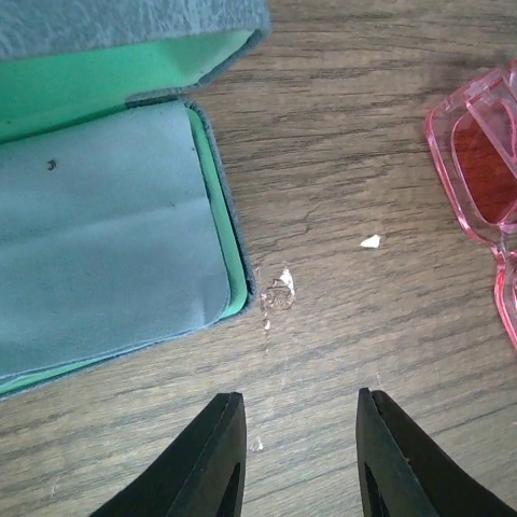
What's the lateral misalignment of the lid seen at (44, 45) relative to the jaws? 3.1cm left
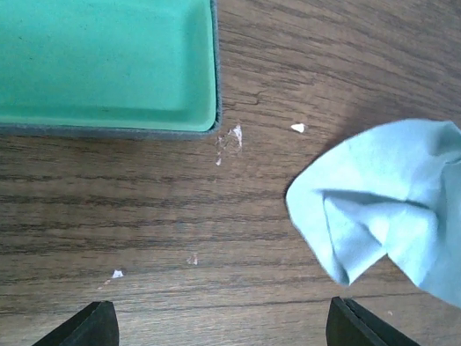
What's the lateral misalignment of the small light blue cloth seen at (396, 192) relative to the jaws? 10.4cm right
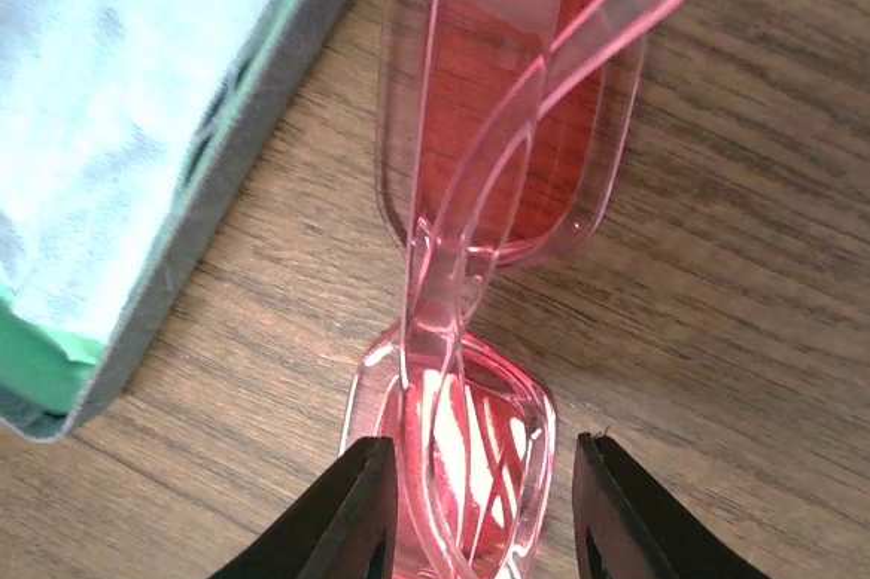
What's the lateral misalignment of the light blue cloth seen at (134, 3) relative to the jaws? 7.1cm left
